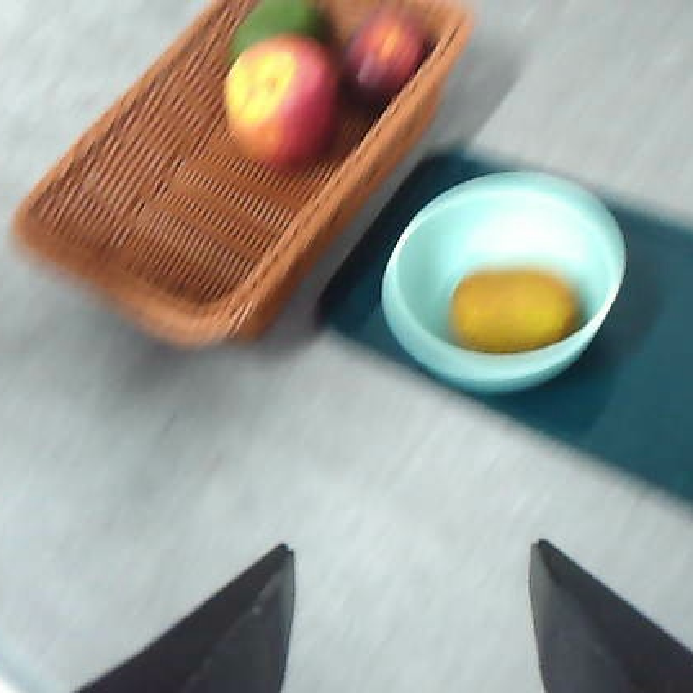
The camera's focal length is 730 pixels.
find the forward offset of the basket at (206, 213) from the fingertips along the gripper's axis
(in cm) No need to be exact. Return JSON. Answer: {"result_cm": 42}
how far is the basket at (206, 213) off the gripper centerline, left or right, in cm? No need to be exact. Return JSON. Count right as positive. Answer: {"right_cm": -14}
